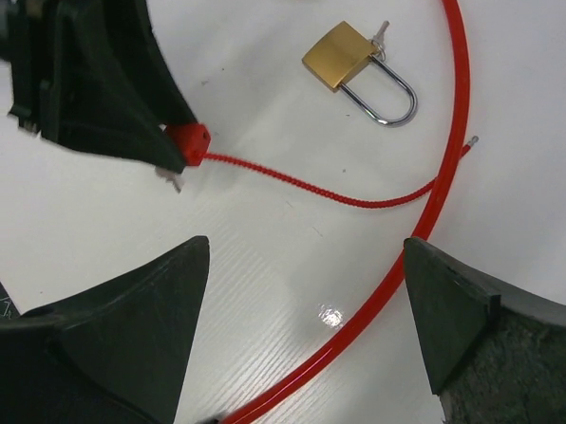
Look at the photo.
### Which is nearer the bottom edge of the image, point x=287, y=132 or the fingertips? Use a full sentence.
The fingertips are closer to the bottom edge than point x=287, y=132.

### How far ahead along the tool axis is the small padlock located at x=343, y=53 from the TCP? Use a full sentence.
Measured along the approach axis, the fingertips are short of the small padlock located at x=343, y=53 by 0.247 meters.

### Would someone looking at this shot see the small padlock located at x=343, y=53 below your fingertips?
Nope.

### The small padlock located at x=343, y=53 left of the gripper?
nope

